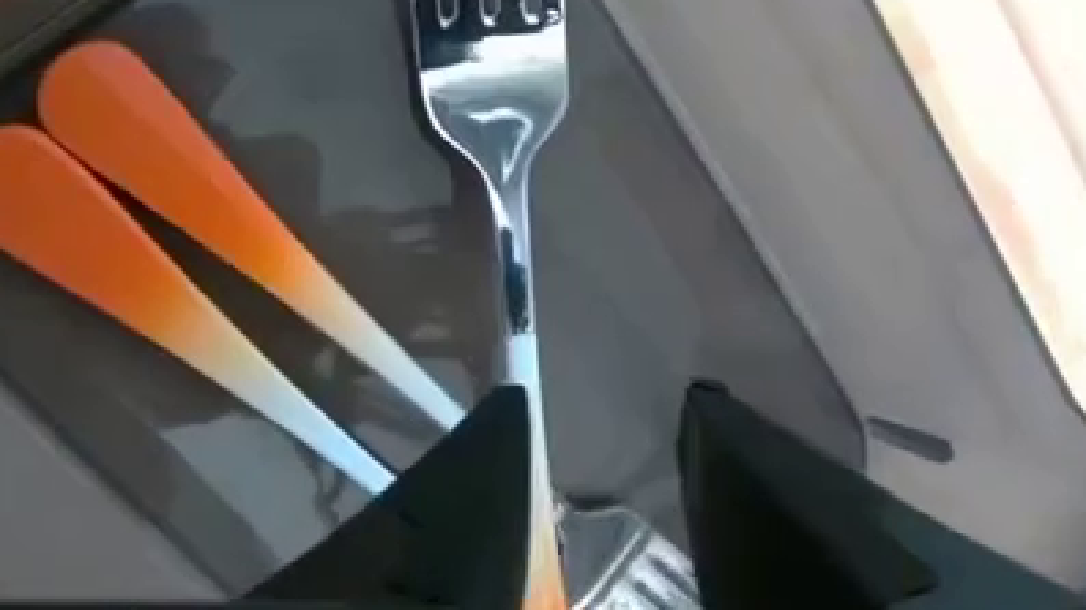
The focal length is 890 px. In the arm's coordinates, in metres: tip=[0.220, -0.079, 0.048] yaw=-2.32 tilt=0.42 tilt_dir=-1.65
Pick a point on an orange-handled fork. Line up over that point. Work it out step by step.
Orange-handled fork: pixel (496, 127)
Going straight down, the gripper lands at: (479, 332)
Gap right in the picture ≈ 0.001 m
Gap up in the picture ≈ 0.037 m
Picture right, in the arm's axes = (cos(yaw), sin(yaw)) = (cos(-2.32), sin(-2.32)) = (-0.681, -0.732)
Picture up, in the arm's axes = (-sin(yaw), cos(yaw)) = (0.732, -0.681)
Move = gap right · picture right + gap up · picture up = 0.001 · (-0.681, -0.732) + 0.037 · (0.732, -0.681) = (0.026, -0.026) m
New position = tip + move = (0.220, -0.079) + (0.026, -0.026) = (0.246, -0.105) m
Length of the move = √(0.026² + (-0.026)²) = 0.037 m
Lined up to begin with (within 0.02 m)? 0.037 ≥ 0.02, so no
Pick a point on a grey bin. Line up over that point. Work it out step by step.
Grey bin: pixel (756, 354)
Going straight down, the gripper lands at: (479, 332)
Gap right in the picture ≈ 0.061 m
Gap up in the picture ≈ -0.009 m
Picture right, in the arm's axes = (cos(yaw), sin(yaw)) = (cos(-2.32), sin(-2.32)) = (-0.681, -0.732)
Picture up, in the arm's axes = (-sin(yaw), cos(yaw)) = (0.732, -0.681)
Move = gap right · picture right + gap up · picture up = 0.061 · (-0.681, -0.732) + (-0.009) · (0.732, -0.681) = (-0.048, -0.039) m
New position = tip + move = (0.220, -0.079) + (-0.048, -0.039) = (0.172, -0.118) m
Length of the move = √((-0.048)² + (-0.039)²) = 0.062 m
Lined up to begin with (within 0.02 m)? 0.062 ≥ 0.02, so no
